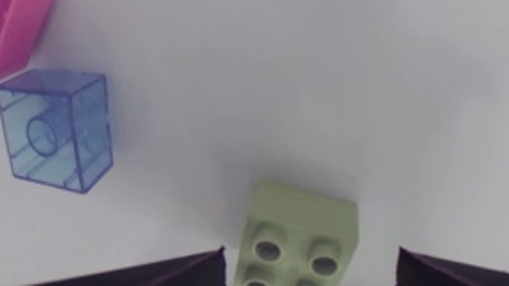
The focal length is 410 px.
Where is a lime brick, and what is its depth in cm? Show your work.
Location: (295, 247)
Edge pixels: (244, 233), (350, 262)
Span in the image = sqrt((350 - 244)^2 + (262 - 233)^2) = 110 px
Actual span: about 3.0 cm
Depth = focal length * actual span / span in the image = 410 * 3.0 / 110 = 11.2 cm
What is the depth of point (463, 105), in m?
0.109
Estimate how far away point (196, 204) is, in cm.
13.1
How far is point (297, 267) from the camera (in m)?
0.113
